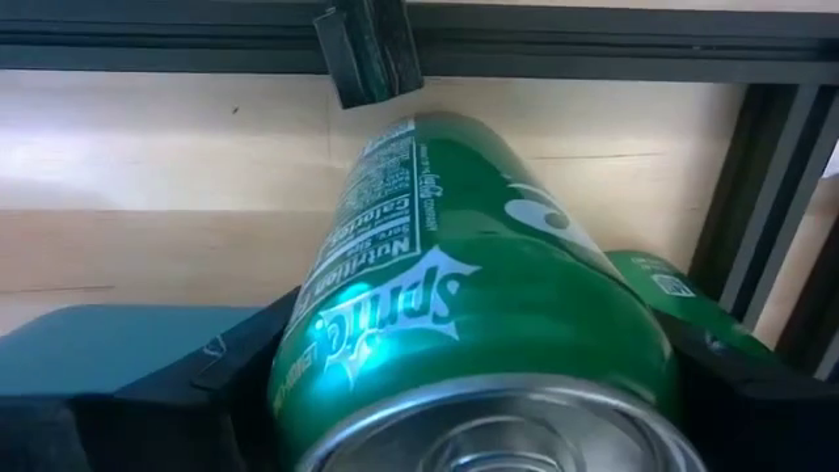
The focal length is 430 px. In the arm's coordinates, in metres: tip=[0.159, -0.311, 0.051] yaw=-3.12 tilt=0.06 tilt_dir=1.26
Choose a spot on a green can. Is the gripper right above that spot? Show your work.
Green can: pixel (473, 315)
Going straight down, the gripper lands at: (447, 221)
Offset right in the image: about -0.002 m
Offset up in the image: about 0.029 m, after correcting for the viewing angle (in raw pixels, the point is below the landing spot)
Image right, in the arm's axes = (cos(yaw), sin(yaw)) = (cos(-3.12), sin(-3.12)) = (-1.000, -0.022)
Image up, in the arm's axes = (-sin(yaw), cos(yaw)) = (0.022, -1.000)
Move = offset right * image right + offset up * image up = -0.002 * (-1.000, -0.022) + 0.029 * (0.022, -1.000) = (0.003, -0.029) m
Target = tip + move = (0.159, -0.311) + (0.003, -0.029) = (0.162, -0.340) m
Length of the move = sqrt(0.003^2 + (-0.029)^2) = 0.029 m
Lined up (within 0.02 m)? 0.029 >= 0.02, so no
